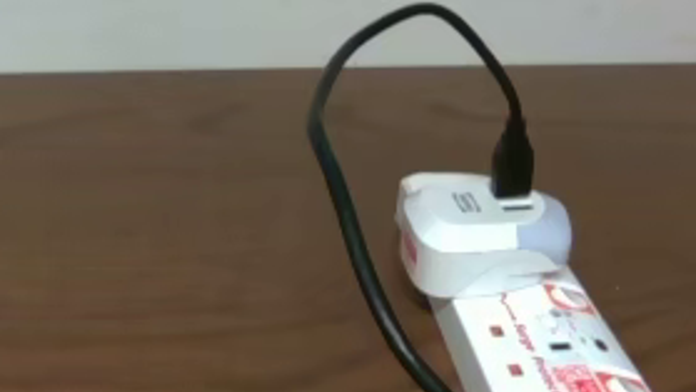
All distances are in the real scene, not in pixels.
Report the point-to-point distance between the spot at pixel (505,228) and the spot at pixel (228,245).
143 millimetres
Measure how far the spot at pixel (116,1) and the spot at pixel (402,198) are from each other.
309 millimetres
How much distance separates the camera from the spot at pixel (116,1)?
570 millimetres
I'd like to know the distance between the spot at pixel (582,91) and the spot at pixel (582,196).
157 millimetres
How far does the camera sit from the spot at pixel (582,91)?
612 millimetres
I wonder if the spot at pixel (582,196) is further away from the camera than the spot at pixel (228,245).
Yes
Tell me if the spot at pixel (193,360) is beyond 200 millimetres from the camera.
Yes
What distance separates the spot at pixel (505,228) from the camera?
344 millimetres
